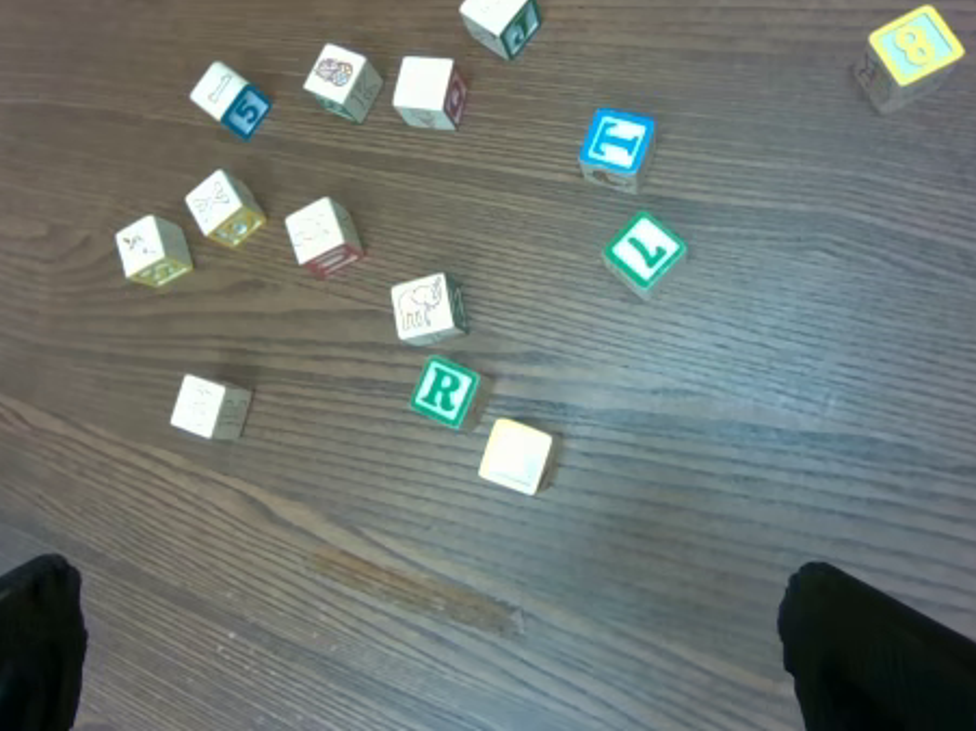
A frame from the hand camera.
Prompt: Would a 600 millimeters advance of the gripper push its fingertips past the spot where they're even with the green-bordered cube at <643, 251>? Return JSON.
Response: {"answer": true}

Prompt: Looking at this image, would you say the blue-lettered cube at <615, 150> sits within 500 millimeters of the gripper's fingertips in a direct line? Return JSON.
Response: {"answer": true}

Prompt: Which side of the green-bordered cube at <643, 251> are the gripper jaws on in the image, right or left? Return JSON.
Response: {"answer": "left"}

